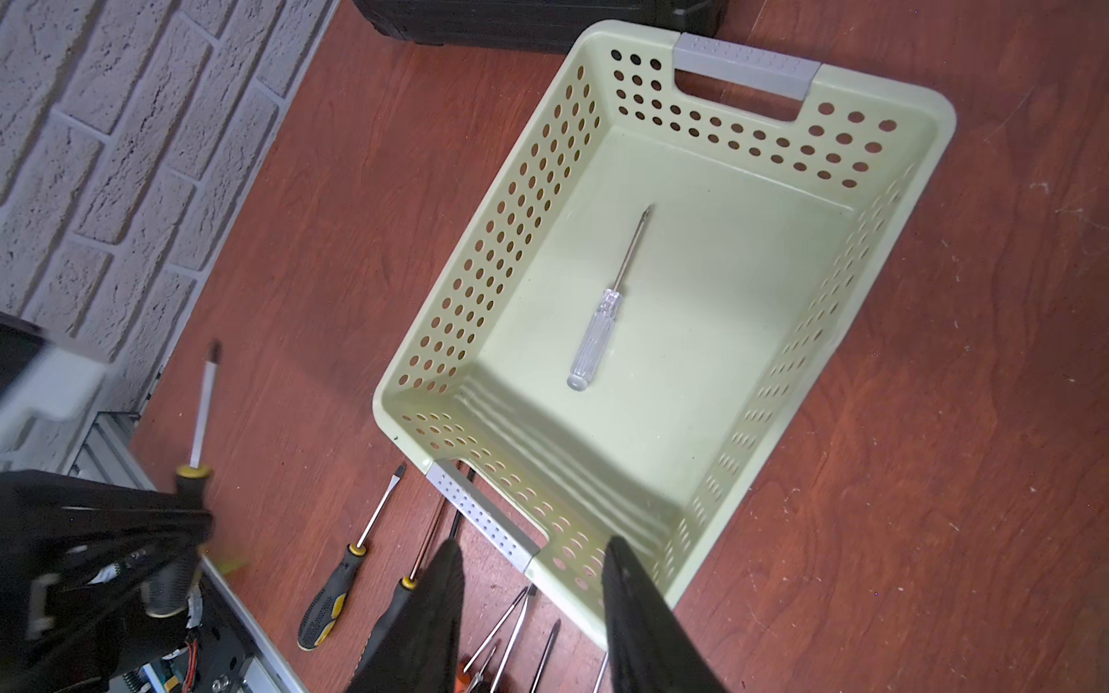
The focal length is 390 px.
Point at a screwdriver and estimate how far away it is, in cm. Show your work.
Position in the image: (595, 340)
Edge pixels: (575, 390), (651, 204)
Size in pixels = sqrt((651 - 575)^2 + (390 - 204)^2) = 201 px
Actual size: about 14.7 cm
Depth = focal length * actual size / size in pixels = 390 * 14.7 / 201 = 28.5 cm
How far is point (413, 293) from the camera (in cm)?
38.1
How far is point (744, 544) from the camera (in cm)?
24.7
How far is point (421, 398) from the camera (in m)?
0.30
